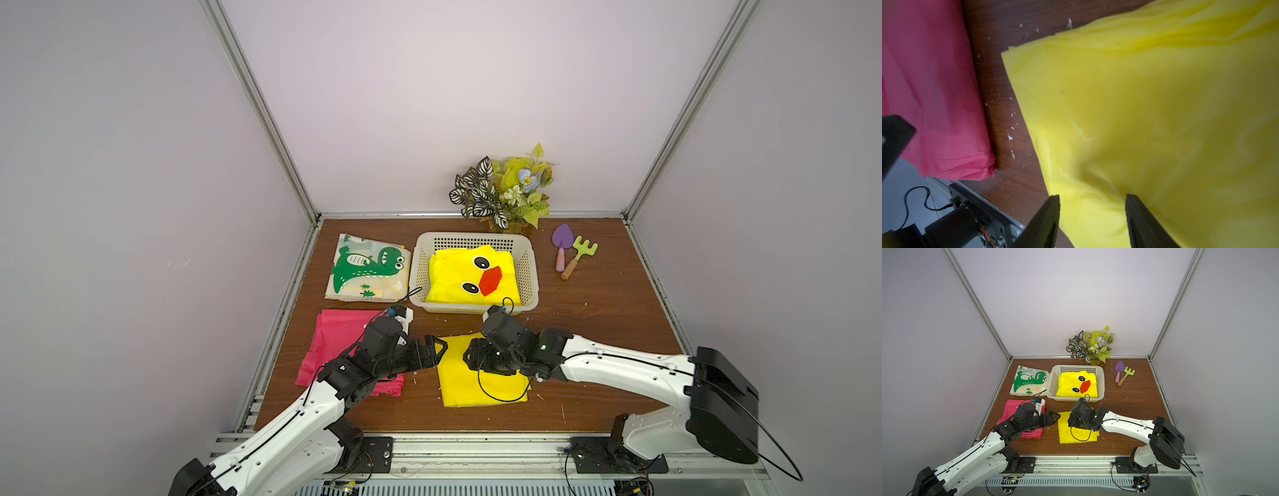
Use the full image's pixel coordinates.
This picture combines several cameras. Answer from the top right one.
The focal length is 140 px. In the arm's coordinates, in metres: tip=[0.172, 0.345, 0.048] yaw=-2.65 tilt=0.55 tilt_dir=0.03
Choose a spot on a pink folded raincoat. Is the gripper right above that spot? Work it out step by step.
Pink folded raincoat: pixel (925, 86)
Going straight down, the gripper lands at: (1098, 193)
Error right in the picture ≈ -0.204 m
Error up in the picture ≈ 0.073 m
Picture right, in the arm's axes = (cos(yaw), sin(yaw)) = (cos(-2.65), sin(-2.65)) = (-0.882, -0.472)
Picture up, in the arm's axes = (-sin(yaw), cos(yaw)) = (0.472, -0.882)
Move = error right * picture right + error up * picture up = -0.204 * (-0.882, -0.472) + 0.073 * (0.472, -0.882) = (0.214, 0.032) m
Target = tip + move = (0.172, 0.345) + (0.214, 0.032) = (0.386, 0.377) m
Length of the move = sqrt(0.214^2 + 0.032^2) = 0.216 m
Lined up (within 0.02 m)? 0.216 >= 0.02, so no
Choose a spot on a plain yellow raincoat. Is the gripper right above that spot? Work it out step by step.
Plain yellow raincoat: pixel (1139, 107)
Going straight down, the gripper lands at: (1098, 193)
Error right in the picture ≈ 0.022 m
Error up in the picture ≈ 0.061 m
Picture right, in the arm's axes = (cos(yaw), sin(yaw)) = (cos(-2.65), sin(-2.65)) = (-0.882, -0.472)
Picture up, in the arm's axes = (-sin(yaw), cos(yaw)) = (0.472, -0.882)
Move = error right * picture right + error up * picture up = 0.022 * (-0.882, -0.472) + 0.061 * (0.472, -0.882) = (0.009, -0.064) m
Target = tip + move = (0.172, 0.345) + (0.009, -0.064) = (0.181, 0.281) m
Length of the move = sqrt(0.009^2 + (-0.064)^2) = 0.065 m
Lined up (within 0.02 m)? 0.065 >= 0.02, so no
